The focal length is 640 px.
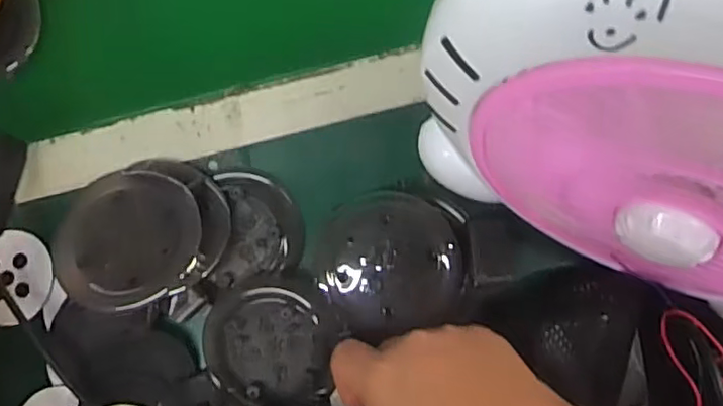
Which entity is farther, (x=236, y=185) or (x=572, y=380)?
(x=236, y=185)

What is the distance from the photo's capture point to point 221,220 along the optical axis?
1.324 ft

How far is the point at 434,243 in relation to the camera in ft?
1.29

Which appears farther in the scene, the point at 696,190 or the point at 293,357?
the point at 293,357

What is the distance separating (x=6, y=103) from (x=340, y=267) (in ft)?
0.88

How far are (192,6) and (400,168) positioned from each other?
228mm

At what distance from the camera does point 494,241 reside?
40.0 cm

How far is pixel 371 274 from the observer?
1.282ft

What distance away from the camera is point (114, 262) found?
380mm

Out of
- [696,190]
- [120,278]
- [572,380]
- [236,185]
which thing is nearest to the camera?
[696,190]

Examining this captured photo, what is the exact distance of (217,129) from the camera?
0.43m

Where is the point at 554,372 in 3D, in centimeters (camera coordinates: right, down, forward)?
(10.3, 9.0, 33.9)

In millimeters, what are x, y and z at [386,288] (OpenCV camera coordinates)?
(15, 52, 389)

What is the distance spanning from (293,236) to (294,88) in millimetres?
102

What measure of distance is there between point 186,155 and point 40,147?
0.10 metres

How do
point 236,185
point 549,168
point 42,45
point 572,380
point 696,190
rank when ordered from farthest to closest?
point 42,45
point 236,185
point 572,380
point 549,168
point 696,190

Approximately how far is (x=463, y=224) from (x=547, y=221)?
65 mm

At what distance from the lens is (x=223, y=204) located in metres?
0.41

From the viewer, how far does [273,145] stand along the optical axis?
424mm

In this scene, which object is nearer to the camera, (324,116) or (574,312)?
(574,312)

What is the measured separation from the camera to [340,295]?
15.40 inches

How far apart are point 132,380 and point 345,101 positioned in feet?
0.75

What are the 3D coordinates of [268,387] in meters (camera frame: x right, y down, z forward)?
(-0.059, 0.116, 0.401)
